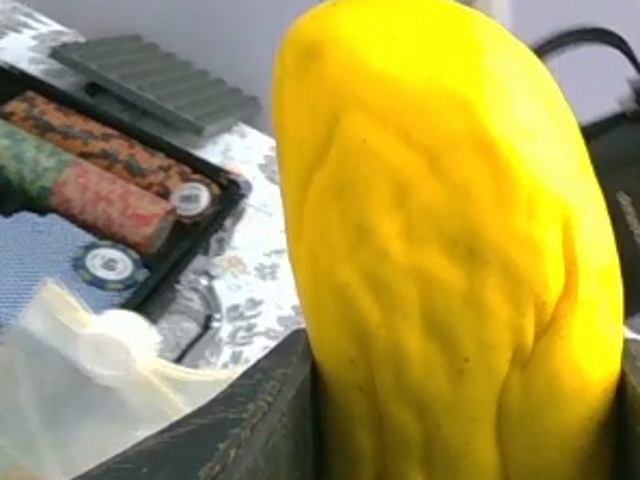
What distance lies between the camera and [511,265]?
0.379ft

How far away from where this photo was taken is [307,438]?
125mm

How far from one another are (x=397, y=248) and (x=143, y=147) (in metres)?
0.56

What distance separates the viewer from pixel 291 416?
4.58 inches

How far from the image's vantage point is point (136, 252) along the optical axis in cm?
60.1

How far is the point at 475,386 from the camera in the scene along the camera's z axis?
11.8 cm

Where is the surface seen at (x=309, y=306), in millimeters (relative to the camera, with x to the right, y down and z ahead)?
(-1, 9, 130)

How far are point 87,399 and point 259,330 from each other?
1.358 feet

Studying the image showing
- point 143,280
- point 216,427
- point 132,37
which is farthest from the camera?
point 132,37

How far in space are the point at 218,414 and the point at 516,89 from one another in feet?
0.18

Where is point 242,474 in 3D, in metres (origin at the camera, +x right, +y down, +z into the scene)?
(-0.007, 0.023, 0.094)

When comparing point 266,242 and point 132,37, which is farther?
point 132,37

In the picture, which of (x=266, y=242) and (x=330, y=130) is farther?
(x=266, y=242)

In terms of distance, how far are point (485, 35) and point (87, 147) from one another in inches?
21.37

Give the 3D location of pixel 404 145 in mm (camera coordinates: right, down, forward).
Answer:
(11, -12, 118)

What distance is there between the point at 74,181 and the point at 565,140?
518 millimetres

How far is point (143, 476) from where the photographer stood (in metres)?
0.09

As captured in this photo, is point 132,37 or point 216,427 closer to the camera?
point 216,427

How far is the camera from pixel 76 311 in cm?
19.4

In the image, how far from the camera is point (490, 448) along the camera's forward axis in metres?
0.12

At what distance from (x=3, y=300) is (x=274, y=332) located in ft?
0.54

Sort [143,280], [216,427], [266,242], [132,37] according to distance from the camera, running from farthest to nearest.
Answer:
[132,37], [266,242], [143,280], [216,427]

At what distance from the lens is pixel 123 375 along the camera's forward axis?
19.7 cm
